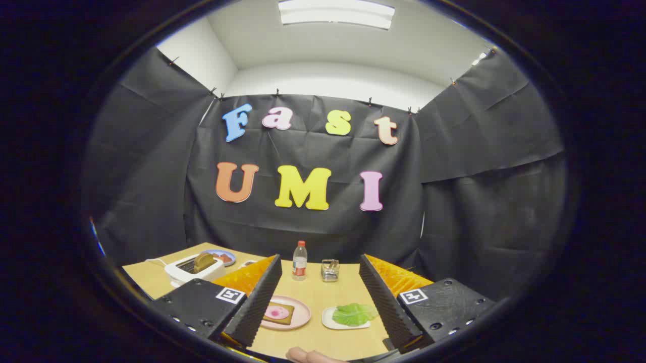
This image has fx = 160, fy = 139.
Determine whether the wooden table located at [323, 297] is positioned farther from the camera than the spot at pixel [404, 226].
no

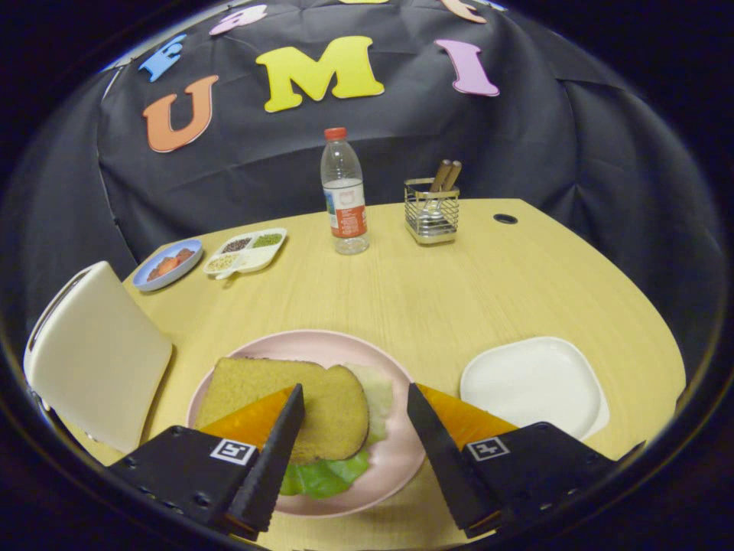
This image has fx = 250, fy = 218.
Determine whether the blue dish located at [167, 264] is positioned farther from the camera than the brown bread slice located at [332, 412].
yes

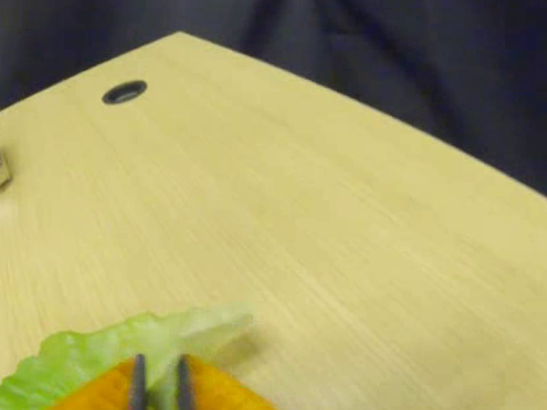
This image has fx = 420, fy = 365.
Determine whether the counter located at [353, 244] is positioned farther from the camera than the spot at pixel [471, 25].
no

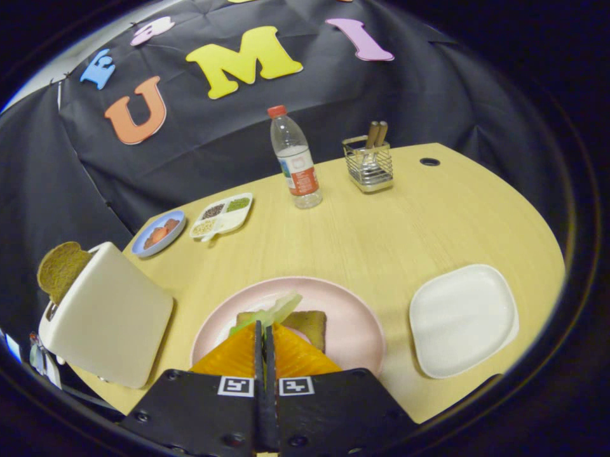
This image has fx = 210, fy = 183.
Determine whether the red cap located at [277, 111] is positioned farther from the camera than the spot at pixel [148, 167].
no

